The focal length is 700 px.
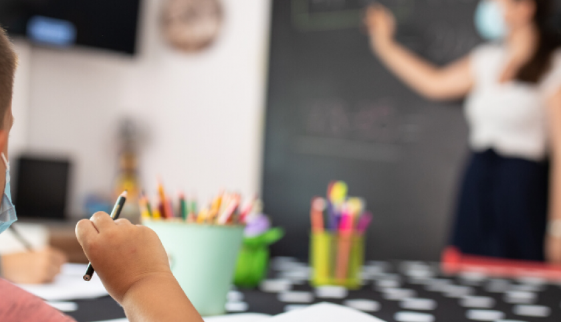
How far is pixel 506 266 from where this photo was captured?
163cm

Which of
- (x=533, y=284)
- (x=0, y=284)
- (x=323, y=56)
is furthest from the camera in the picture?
(x=323, y=56)

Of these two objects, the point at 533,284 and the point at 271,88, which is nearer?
the point at 533,284

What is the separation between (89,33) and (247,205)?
250 centimetres

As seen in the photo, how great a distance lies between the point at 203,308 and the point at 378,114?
81.8 inches

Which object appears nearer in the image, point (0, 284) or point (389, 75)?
point (0, 284)

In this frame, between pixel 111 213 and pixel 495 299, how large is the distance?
2.37 ft

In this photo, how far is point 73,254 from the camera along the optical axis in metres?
2.60

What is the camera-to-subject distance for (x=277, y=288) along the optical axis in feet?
3.70

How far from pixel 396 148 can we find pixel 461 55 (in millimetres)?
424

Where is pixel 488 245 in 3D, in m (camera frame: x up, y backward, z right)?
(-0.30, -2.46, 0.74)

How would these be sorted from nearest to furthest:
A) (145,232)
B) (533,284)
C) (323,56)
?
(145,232) < (533,284) < (323,56)

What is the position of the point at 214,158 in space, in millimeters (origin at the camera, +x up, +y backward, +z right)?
(8, -3318, -314)

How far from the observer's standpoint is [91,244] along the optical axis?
56cm

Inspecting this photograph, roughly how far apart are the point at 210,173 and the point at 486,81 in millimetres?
1385

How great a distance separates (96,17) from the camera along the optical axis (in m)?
3.23

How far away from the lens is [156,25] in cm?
349

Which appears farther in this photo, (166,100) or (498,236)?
(166,100)

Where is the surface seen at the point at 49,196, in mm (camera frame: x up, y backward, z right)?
(-155, -3031, -1002)

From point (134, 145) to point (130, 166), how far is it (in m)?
0.15

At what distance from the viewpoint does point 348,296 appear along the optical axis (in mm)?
1081

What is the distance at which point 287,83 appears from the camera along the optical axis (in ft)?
10.0

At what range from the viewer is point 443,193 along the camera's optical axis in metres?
2.65
